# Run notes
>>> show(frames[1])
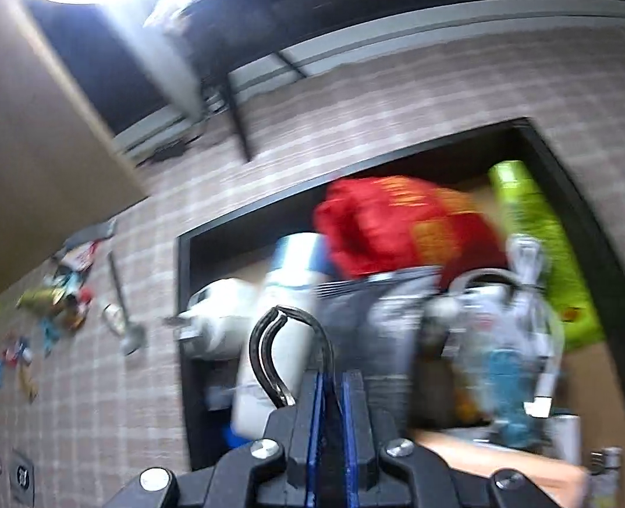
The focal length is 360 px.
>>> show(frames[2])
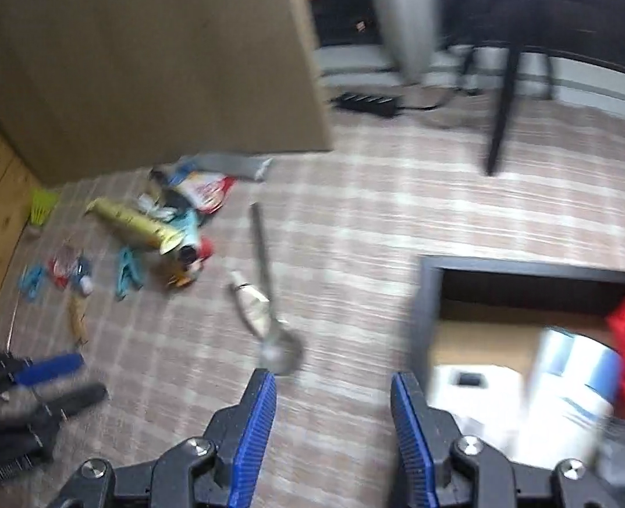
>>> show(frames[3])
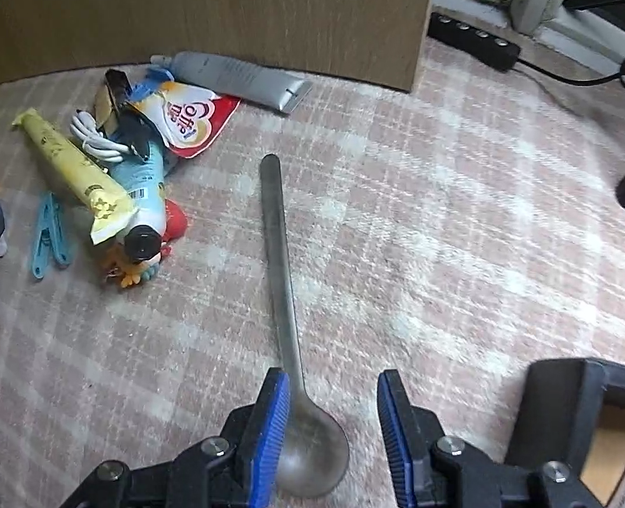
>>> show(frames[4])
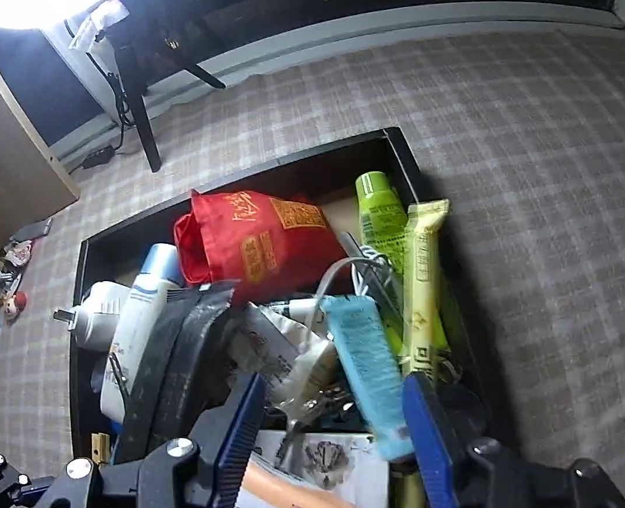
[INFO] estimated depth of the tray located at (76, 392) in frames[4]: 23.4 cm.
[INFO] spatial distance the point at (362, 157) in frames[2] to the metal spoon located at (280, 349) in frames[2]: 18.6 cm.
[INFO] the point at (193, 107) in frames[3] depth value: 19.6 cm.
